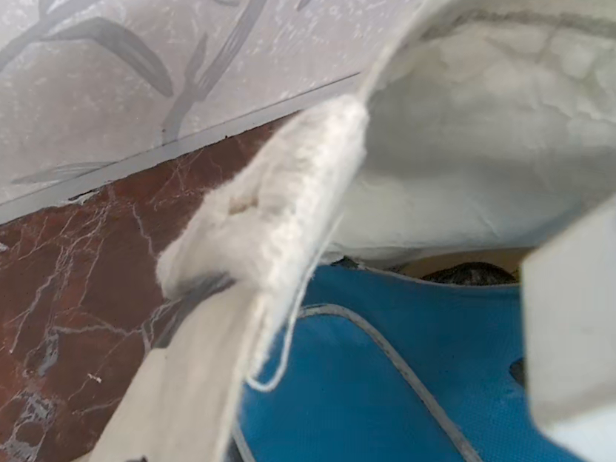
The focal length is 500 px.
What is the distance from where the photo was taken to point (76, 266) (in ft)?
1.290

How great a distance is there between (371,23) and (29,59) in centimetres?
34.3

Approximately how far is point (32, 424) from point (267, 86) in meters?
0.367

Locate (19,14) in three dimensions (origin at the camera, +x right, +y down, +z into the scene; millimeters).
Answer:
(-197, -142, 301)

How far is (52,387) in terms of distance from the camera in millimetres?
347

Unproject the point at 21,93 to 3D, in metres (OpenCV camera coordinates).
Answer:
(-0.225, -0.103, 0.349)

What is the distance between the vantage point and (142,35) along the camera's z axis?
0.381 m

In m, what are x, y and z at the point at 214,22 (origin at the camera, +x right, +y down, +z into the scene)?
(-0.079, -0.167, 0.416)

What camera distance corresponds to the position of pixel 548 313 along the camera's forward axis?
9.0 centimetres

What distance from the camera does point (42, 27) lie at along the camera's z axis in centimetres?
32.0

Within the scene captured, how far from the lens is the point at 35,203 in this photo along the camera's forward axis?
0.412m

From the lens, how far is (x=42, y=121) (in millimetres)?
381

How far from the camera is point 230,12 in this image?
1.371 feet

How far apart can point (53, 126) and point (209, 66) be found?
0.501 feet

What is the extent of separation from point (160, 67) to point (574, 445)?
15.94 inches

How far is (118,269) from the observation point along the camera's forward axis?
15.81 inches
